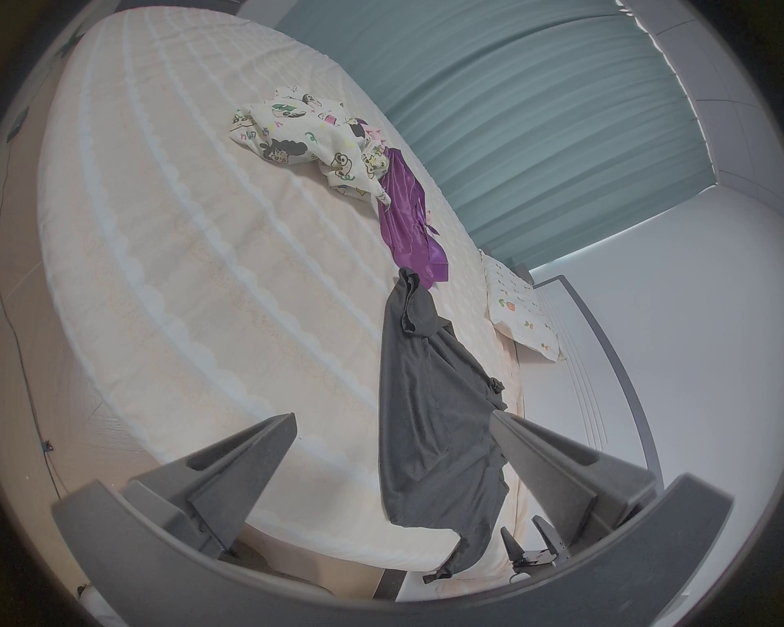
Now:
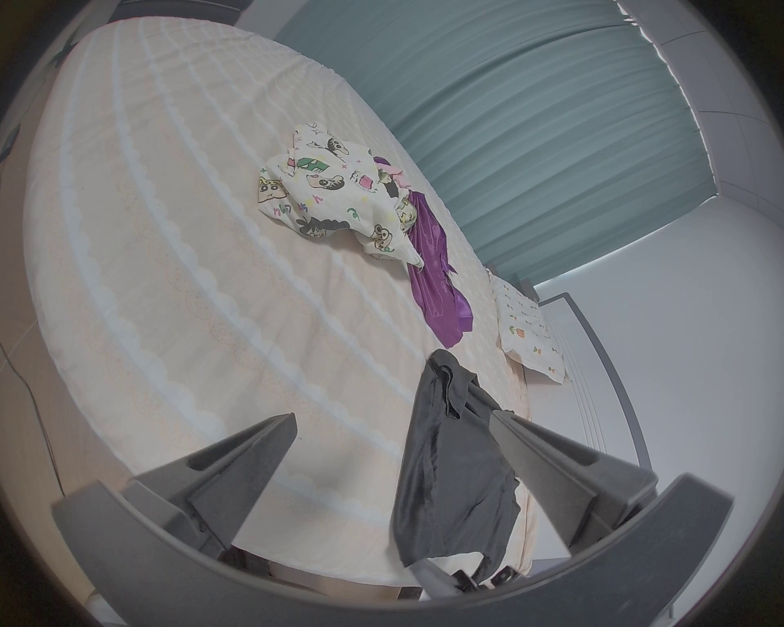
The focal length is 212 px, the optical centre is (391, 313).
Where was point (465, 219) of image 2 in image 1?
[459, 202]
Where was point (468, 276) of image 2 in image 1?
[455, 245]
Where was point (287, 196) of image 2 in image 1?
[253, 124]
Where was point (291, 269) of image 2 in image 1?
[247, 178]
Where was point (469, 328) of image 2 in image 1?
[445, 278]
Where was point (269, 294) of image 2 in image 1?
[221, 190]
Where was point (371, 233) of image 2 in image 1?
[331, 160]
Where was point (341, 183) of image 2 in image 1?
[302, 114]
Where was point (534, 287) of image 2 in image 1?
[530, 271]
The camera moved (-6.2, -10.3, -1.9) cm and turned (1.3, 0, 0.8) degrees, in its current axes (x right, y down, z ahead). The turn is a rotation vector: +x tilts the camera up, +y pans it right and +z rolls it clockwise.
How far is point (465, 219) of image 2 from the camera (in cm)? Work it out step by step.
Same point in image 1: (459, 202)
Lens distortion: too large to triangulate
Depth ≈ 147.9 cm
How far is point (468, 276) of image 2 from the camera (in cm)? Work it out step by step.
Same point in image 1: (455, 245)
Lens distortion: small
Corrected for the turn = (455, 245) rotated by (-1.3, 0, -0.8) degrees = (454, 249)
Shift in y = 249 − 276 = -27 px
Pixels from centre = 249 − 313 = -64 px
Depth = (focal length × move down − pixels from centre × move ahead) ÷ shift = (212 × (-10.3) − (-64) × (-1.9)) ÷ (-27) = (-2183.6 − 121.6) ÷ (-27) = -2305.2 ÷ (-27) = 85.4 cm
